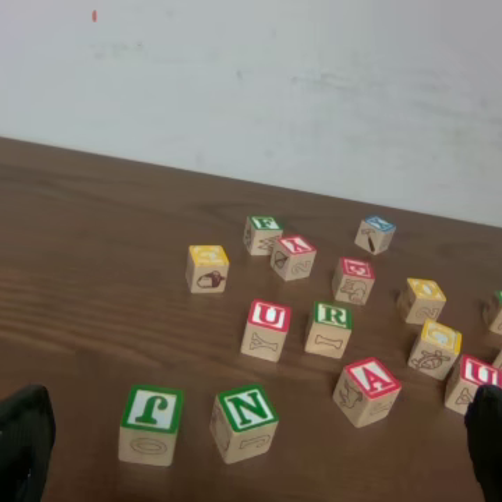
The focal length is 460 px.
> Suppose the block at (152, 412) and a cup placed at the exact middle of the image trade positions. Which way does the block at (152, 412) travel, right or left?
right
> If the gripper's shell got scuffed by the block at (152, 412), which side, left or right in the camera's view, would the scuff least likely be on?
right
